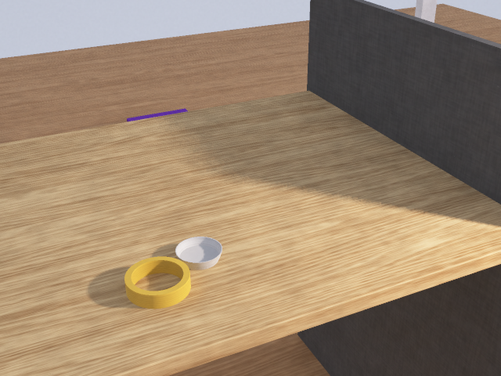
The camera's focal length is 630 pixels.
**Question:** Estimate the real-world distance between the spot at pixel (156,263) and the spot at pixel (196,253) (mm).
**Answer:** 75 mm

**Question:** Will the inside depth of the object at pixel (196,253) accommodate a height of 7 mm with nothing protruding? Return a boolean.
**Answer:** true

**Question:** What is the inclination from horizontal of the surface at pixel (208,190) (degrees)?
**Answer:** 0 degrees

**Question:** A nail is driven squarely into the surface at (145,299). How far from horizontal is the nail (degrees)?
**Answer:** 0 degrees

